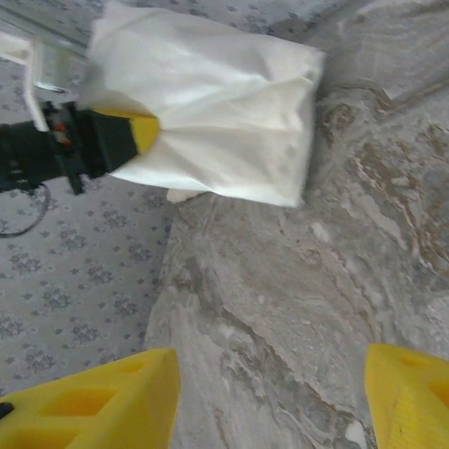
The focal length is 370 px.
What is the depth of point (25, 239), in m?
0.650
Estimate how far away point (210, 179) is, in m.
0.375
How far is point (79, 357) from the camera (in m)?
0.705
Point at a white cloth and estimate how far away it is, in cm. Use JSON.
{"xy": [230, 93], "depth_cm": 36.3}
